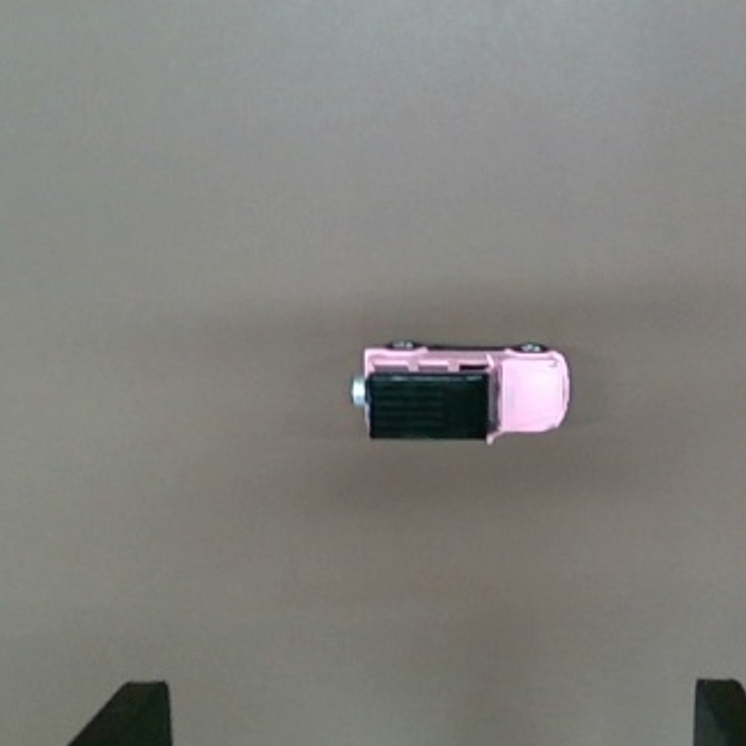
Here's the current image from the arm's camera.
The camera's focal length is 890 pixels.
(1) What's the real length of the toy car, longest dimension in m? Leave out the unit.
Solution: 0.131
(2) What width must the gripper clear to close on the toy car in m? Leave out the unit.
Solution: 0.059
